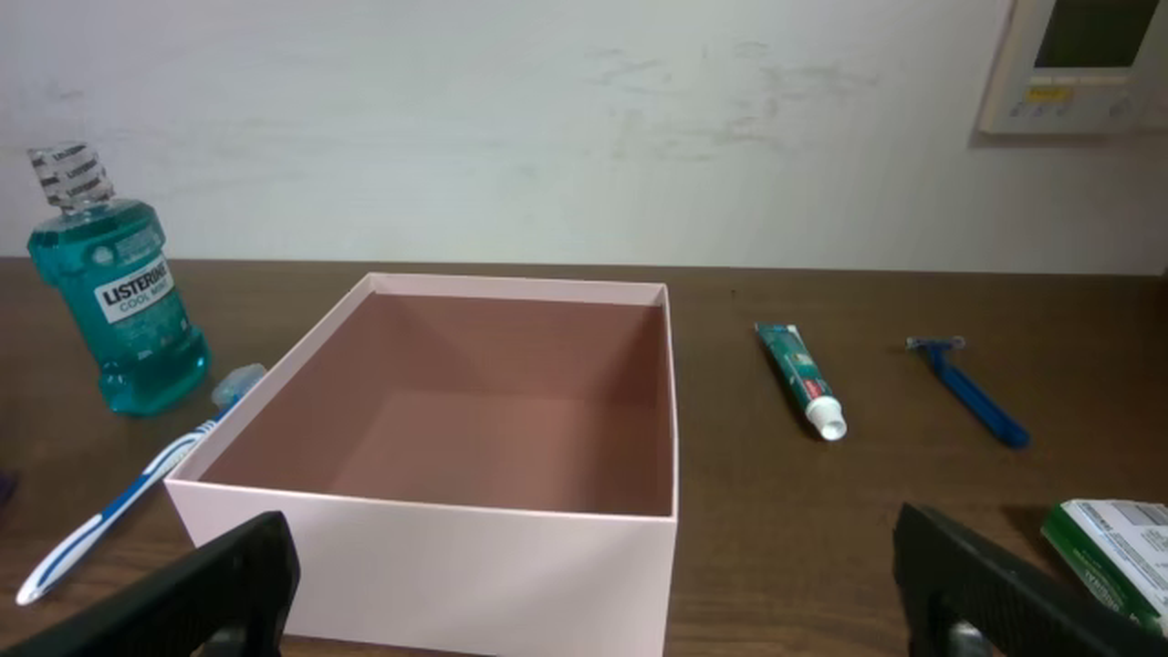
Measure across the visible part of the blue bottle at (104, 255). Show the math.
Physical span: about 17.6 cm
Opposite edges: (49, 148), (178, 400)
Span in pixels = sqrt((178 - 49)^2 + (400 - 148)^2) = 283 px
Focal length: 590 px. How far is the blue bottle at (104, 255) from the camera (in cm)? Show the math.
Distance from the camera = focal length * physical span / span in pixels = 590 * 17.6 / 283 = 36.7 cm
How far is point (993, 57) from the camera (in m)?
0.51
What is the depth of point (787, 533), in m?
0.32
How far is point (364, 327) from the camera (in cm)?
37.3
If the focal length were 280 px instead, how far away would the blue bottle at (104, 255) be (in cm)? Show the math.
Distance from the camera = focal length * physical span / span in pixels = 280 * 17.6 / 283 = 17.4 cm
